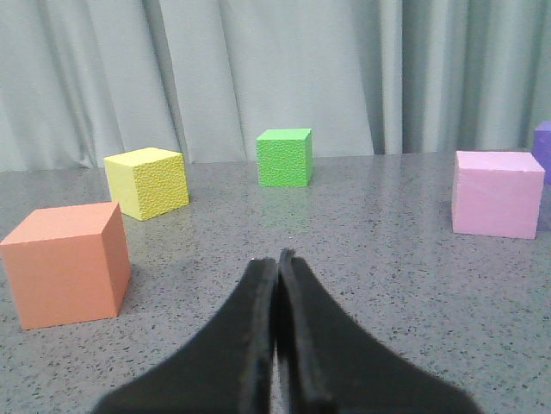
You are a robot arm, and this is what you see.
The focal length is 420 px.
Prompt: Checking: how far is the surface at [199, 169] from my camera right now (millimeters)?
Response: The depth is 621 mm.

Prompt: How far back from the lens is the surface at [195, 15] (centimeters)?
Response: It's about 57.6 cm away.

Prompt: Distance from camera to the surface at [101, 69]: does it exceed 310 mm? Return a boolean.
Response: true

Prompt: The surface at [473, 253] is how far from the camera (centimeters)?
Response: Its depth is about 33.9 cm.

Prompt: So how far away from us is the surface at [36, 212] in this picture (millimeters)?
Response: I'd say 307 mm.

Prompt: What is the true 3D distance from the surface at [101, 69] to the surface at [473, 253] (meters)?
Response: Close to 0.559 m.

